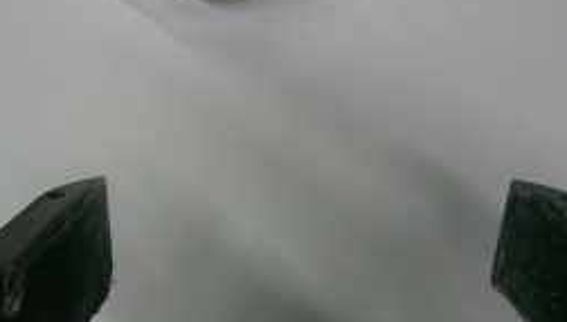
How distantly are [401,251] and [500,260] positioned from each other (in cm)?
4.9

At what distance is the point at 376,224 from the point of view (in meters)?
0.149

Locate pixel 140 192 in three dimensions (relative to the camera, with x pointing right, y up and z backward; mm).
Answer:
(-46, -10, -153)

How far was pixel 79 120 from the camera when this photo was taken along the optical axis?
6.39 inches

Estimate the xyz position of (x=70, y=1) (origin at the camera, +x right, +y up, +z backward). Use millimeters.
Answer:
(-79, 60, -180)

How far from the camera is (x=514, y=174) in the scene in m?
0.154

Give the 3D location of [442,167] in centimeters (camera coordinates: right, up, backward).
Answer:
(4.9, -0.2, -15.5)

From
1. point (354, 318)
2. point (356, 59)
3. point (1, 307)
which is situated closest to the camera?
point (1, 307)

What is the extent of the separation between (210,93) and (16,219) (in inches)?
3.83

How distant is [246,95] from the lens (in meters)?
0.165

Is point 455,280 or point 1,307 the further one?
point 455,280

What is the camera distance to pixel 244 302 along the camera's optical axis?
0.140 metres

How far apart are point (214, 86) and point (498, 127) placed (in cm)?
9.3

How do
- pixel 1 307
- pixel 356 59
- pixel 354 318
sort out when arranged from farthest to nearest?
pixel 356 59, pixel 354 318, pixel 1 307

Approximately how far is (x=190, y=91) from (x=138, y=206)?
0.043 meters

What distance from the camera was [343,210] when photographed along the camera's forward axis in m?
0.150

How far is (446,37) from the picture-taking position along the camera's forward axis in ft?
0.565

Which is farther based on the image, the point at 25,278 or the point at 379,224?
the point at 379,224

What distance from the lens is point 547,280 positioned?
3.29 inches

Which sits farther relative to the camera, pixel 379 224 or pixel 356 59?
pixel 356 59

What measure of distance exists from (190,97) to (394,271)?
8.6cm

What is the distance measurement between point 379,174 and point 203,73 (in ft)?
0.223

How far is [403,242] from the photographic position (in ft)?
0.481
